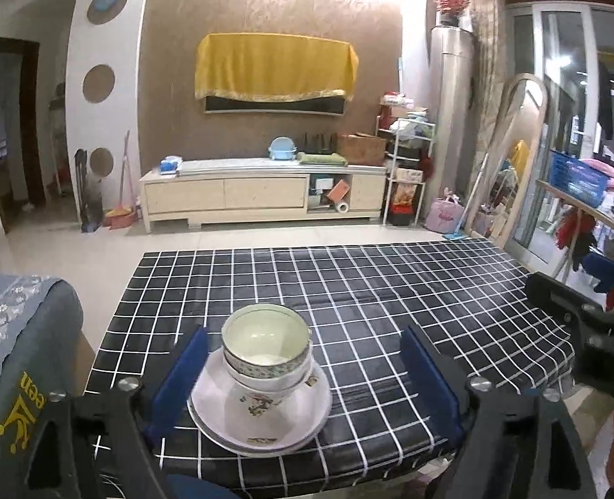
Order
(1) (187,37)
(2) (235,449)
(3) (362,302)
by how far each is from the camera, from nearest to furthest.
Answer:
(2) (235,449), (3) (362,302), (1) (187,37)

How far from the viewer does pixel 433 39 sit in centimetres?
169.1

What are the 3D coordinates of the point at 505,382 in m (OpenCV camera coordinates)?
(0.336, 0.223, 0.343)

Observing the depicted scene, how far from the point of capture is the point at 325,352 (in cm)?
41.8

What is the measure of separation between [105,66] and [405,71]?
8.091ft

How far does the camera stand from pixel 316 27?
65.95 inches

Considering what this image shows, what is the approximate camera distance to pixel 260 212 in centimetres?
192.0

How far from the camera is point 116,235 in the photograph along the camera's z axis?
165.6 cm

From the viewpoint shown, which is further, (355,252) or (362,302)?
(355,252)

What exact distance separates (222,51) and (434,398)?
2.201 meters

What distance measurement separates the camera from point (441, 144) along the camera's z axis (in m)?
1.982

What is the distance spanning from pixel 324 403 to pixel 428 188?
223.2 centimetres

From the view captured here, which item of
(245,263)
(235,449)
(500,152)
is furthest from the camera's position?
(500,152)

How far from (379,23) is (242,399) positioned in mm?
2648

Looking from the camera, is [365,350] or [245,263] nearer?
[365,350]

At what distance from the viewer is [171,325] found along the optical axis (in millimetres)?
433

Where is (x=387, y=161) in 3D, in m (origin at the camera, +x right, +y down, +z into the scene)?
(0.639, -0.699, 2.075)

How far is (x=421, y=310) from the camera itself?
53.1 cm

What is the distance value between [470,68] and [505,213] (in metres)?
1.340

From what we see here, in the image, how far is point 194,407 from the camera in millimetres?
283

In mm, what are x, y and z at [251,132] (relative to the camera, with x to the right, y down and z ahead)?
(-419, -896, 1968)

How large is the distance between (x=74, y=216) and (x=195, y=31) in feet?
6.276

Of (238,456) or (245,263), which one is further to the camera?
(245,263)
